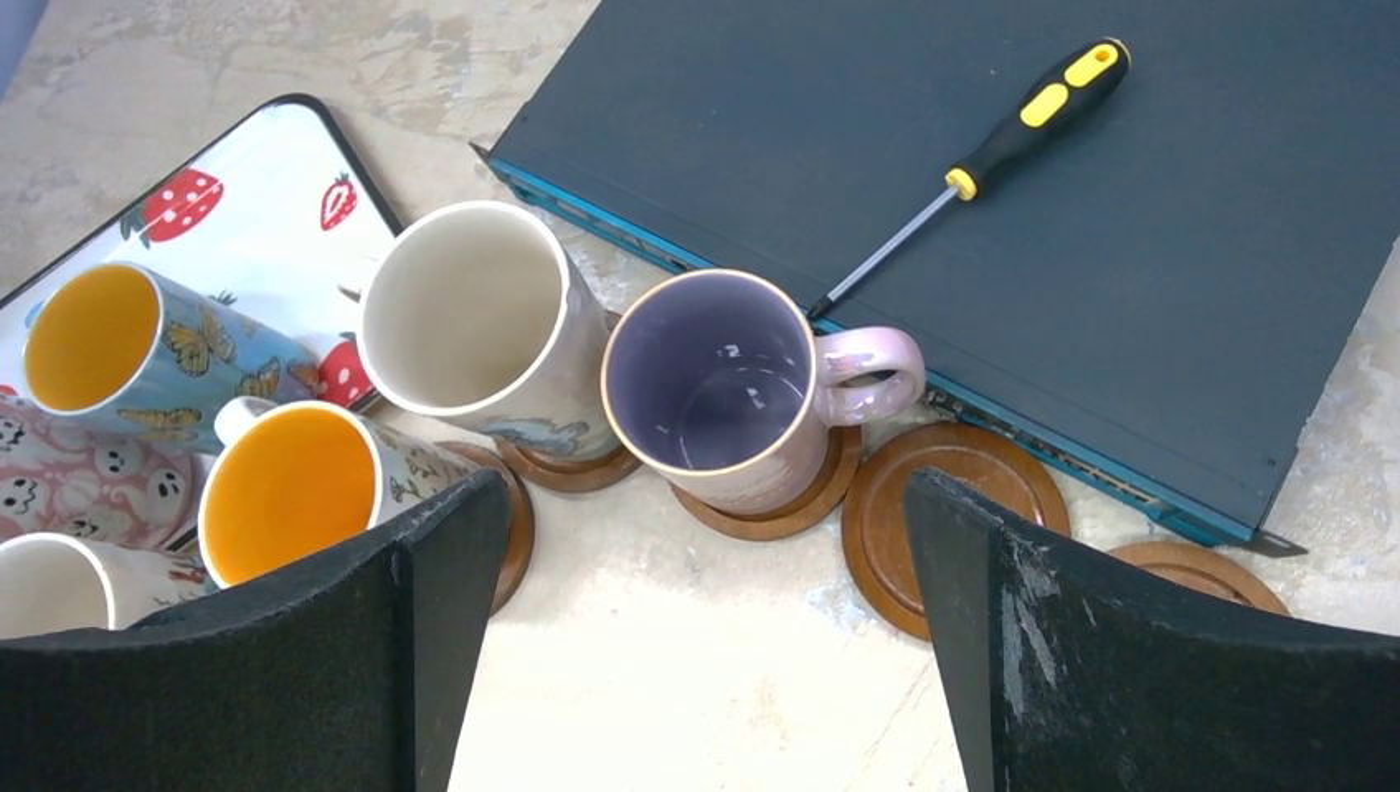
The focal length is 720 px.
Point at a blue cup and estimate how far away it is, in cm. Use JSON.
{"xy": [182, 347], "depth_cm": 36.0}
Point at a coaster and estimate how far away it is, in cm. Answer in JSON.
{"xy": [974, 454], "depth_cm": 36.0}
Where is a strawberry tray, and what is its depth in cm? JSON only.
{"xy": [245, 226], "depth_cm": 51.2}
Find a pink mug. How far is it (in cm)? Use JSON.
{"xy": [727, 391], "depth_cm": 38.6}
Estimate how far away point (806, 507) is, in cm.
37.1
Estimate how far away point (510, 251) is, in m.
0.31
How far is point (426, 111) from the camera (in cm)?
51.1
